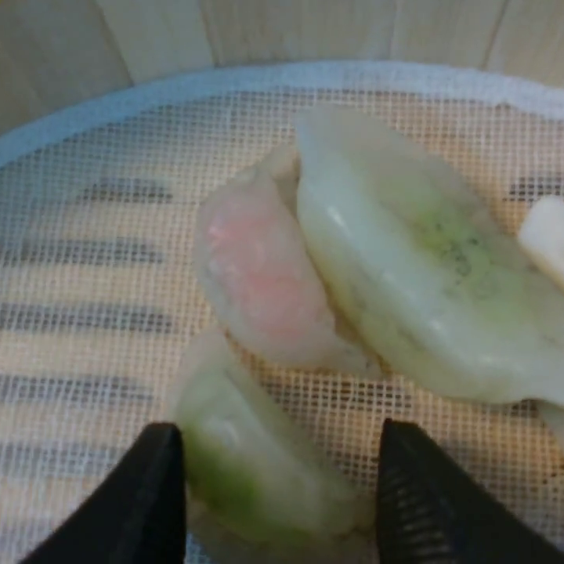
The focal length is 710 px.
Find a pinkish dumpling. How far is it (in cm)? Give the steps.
Pixel: (264, 291)
Endpoints: (232, 178), (306, 368)
Size in the image = √((306 − 232)² + (368 − 178)²) = 204 px
True size ≈ 3.5 cm
Distance from the camera = focal length × true size ÷ size in the image = 710 × 3.5 ÷ 204 = 12.2 cm
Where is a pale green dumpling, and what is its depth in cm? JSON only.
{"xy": [449, 302], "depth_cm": 10.5}
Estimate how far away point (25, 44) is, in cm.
11.4
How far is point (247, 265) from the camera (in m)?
0.117
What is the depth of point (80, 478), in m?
0.121
